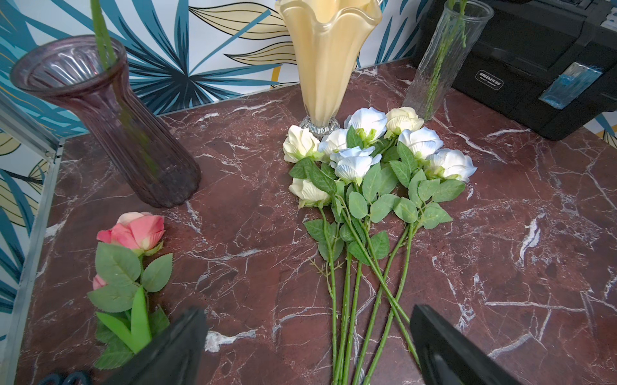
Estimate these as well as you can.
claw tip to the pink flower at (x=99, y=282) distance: 33.7 centimetres
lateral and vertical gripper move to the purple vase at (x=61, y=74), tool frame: left 27.3 centimetres / up 8.9 centimetres
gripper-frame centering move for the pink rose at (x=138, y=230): left 23.9 centimetres / down 9.5 centimetres
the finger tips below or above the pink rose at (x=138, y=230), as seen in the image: below
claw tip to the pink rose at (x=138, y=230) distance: 31.7 centimetres
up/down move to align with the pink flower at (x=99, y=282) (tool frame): down 13.9 centimetres
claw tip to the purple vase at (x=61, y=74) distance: 35.3 centimetres
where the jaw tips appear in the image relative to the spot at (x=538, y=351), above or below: above
